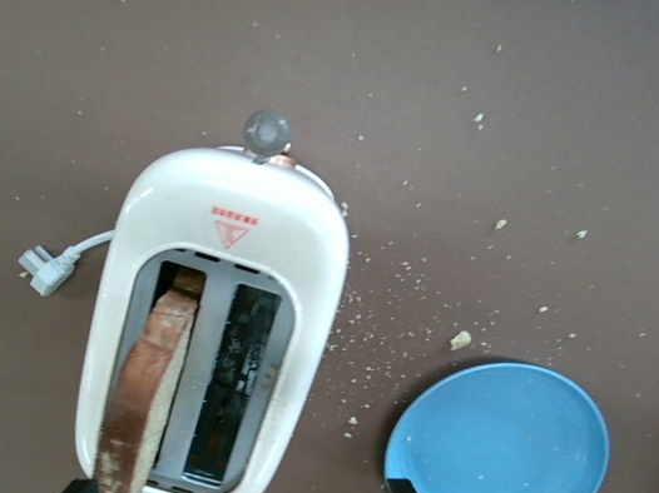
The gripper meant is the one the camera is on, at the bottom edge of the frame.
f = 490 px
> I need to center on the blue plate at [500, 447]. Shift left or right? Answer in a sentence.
Pretty sure it's right.
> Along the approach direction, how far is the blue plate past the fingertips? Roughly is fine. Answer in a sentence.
That'd be 283 millimeters.
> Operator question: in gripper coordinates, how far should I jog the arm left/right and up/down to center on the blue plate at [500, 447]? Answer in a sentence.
Shift 222 millimeters to the right and 96 millimeters down.
